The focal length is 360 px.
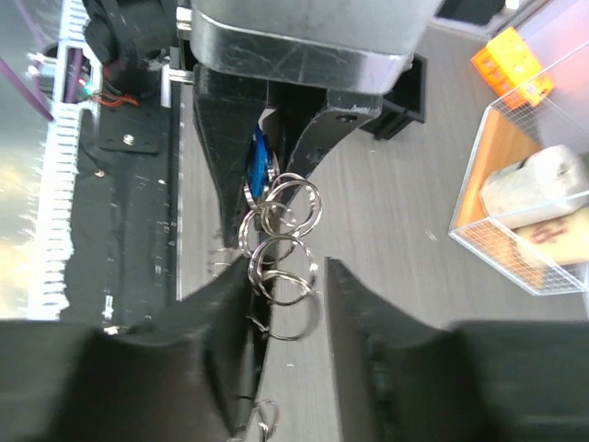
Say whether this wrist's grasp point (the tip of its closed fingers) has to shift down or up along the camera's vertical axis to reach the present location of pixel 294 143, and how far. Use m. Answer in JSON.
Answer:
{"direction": "up", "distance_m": 0.049}

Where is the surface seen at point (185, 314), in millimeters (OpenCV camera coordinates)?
(-26, 22, 84)

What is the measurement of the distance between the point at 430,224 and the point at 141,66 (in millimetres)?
447

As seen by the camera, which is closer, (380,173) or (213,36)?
(213,36)

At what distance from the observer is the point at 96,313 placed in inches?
14.47

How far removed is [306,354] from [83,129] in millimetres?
372

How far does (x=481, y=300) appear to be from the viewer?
1.820 ft

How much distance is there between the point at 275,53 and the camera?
10.2cm

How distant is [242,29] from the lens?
95 millimetres

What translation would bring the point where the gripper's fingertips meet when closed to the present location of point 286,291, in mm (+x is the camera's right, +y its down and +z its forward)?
(-9, 70, 299)

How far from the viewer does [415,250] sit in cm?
53.6

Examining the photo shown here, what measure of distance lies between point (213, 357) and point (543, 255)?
61.4 cm

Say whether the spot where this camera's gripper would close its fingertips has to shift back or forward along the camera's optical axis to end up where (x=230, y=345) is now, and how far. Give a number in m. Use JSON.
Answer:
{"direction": "back", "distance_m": 0.051}

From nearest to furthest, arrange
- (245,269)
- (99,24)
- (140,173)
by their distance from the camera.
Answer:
(245,269) < (99,24) < (140,173)

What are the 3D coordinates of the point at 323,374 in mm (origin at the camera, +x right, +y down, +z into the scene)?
(34, 186, 436)

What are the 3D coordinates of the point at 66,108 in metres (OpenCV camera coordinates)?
(-0.266, -0.131, 0.415)

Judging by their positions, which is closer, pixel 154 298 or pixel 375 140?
pixel 154 298

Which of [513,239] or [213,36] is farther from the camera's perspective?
[513,239]

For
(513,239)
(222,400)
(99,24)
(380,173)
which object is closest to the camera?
(222,400)

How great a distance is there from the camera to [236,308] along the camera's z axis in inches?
4.18

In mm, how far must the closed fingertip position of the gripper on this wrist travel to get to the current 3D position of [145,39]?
302

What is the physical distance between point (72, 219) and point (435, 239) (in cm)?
48.8

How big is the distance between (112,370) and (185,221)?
0.402 metres

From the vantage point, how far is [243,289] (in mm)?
120

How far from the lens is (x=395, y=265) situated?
51.6cm

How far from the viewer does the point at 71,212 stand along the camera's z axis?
38.4 centimetres

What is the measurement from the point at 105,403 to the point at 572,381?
48 millimetres
